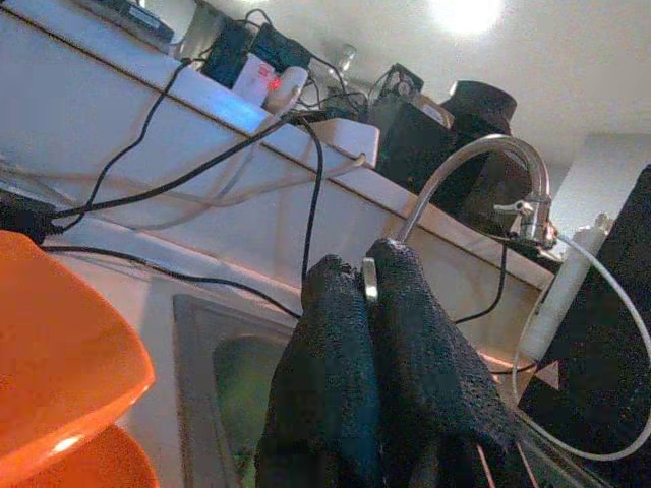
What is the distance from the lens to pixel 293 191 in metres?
0.552

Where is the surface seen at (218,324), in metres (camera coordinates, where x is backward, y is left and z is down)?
(-0.450, 0.124, 0.083)

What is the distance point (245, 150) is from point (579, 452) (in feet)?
1.978

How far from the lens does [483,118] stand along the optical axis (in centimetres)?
76.1

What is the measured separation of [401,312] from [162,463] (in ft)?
0.722

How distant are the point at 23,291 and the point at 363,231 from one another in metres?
0.454

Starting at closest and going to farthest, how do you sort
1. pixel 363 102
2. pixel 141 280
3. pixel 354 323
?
pixel 354 323 → pixel 141 280 → pixel 363 102

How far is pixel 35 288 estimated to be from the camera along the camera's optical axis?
230mm

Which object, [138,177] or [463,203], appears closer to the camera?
[138,177]

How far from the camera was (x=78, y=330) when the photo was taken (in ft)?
0.714

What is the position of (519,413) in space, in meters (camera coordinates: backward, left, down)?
(-0.654, -0.297, 0.261)

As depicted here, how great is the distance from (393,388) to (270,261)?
1.709ft

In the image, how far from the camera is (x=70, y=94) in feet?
1.374

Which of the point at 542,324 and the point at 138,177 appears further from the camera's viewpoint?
the point at 542,324

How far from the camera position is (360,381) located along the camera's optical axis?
0.060m

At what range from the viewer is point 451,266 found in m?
0.703

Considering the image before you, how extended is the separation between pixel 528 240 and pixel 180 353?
0.371m

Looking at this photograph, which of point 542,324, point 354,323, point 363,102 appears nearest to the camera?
point 354,323

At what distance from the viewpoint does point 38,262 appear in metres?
0.239

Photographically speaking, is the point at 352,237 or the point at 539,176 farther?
the point at 352,237

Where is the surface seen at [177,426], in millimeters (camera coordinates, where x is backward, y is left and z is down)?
(-265, 100, 115)

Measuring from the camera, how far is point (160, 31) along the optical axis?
0.398 m

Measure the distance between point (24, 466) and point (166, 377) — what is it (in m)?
0.208
